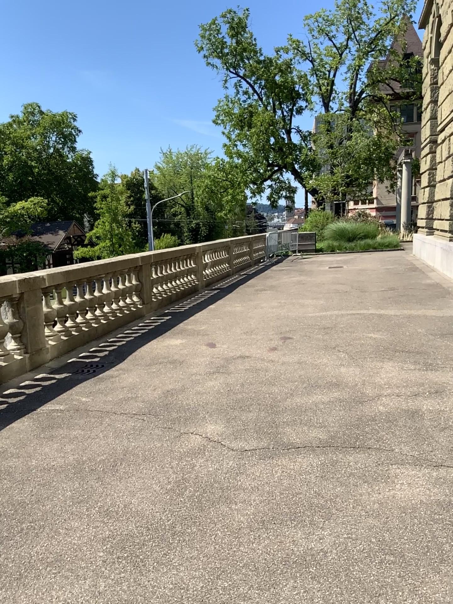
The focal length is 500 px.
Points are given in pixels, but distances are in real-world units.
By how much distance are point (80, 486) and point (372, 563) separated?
170 cm

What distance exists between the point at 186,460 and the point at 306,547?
111cm

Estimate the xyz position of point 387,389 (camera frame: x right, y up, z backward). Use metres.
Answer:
(1.36, -0.79, -4.22)

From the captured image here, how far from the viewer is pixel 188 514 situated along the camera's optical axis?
2.61 m

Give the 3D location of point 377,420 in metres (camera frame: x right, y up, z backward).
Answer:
(1.09, -0.90, -3.62)

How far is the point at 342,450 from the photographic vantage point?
319 cm

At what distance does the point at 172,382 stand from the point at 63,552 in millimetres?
2643

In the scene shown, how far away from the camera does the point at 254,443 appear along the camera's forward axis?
3393 millimetres

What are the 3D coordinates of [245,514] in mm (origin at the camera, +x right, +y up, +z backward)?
(102, -1127, -2584)

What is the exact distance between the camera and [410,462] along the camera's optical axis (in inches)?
117

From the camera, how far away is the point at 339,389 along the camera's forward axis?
14.2ft

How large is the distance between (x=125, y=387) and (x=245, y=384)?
1.20 metres

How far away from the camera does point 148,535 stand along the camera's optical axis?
2459mm

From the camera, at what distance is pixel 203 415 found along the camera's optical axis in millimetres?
3984

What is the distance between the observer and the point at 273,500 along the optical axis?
106 inches

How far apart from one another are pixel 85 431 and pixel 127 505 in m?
1.15

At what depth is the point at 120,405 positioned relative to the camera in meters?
4.33
